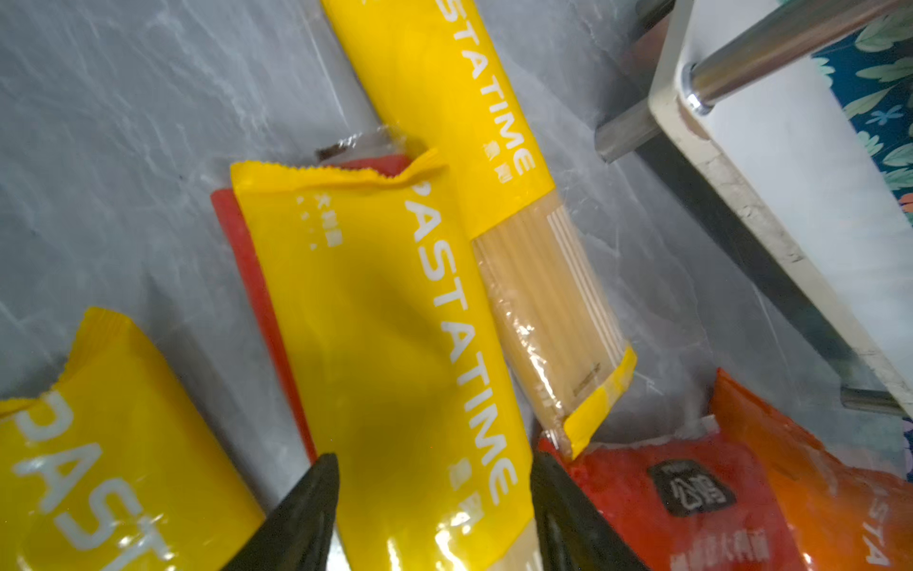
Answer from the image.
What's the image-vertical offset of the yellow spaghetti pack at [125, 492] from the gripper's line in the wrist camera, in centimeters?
Down 0.6 cm
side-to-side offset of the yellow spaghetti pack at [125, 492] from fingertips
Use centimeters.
Left 9.5 cm
